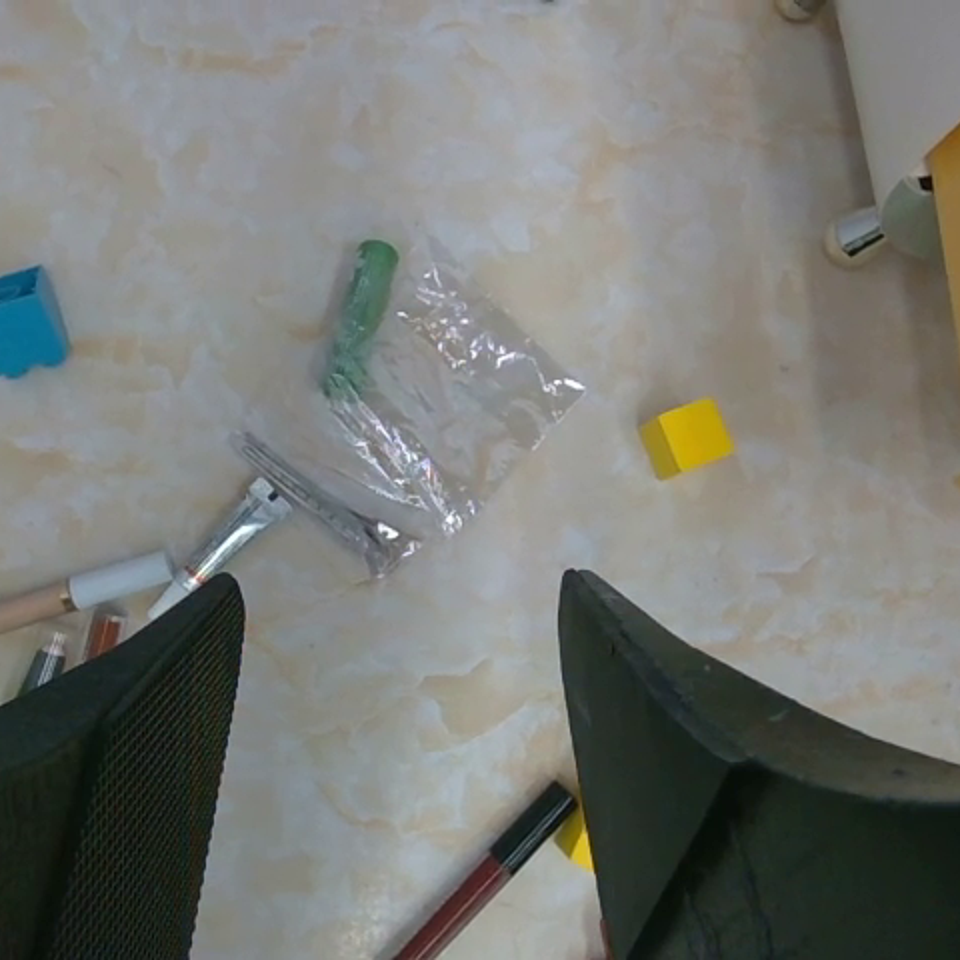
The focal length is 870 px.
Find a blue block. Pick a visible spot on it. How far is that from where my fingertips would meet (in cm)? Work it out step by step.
Where the fingertips would meet: pixel (400, 592), depth ~ 14.9 cm
Blue block: pixel (13, 315), depth ~ 33.9 cm
Forward = object depth - fingertip depth = 33.9 - 14.9 = 19.0 cm
Right of the fingertips ~ -15.3 cm
Down from the fingertips ~ -8.4 cm
Distance = sqrt(forward**2 + right**2 + down**2) = sqrt(19.0**2 + (-15.3)**2 + (-8.4)**2) = 25.8 cm
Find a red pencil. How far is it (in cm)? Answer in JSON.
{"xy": [537, 825], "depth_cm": 33.6}
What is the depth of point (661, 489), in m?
0.372
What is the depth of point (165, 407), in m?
0.366
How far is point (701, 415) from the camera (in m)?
0.352
